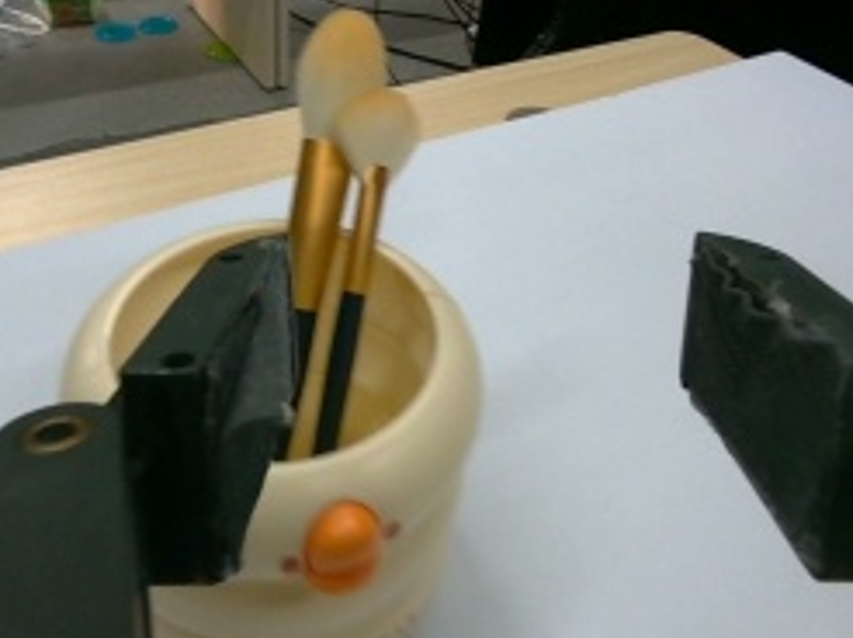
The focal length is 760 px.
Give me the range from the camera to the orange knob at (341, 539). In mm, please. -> The orange knob at (341, 539) is at a depth of 152 millimeters.
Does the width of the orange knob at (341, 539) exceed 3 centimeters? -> No.
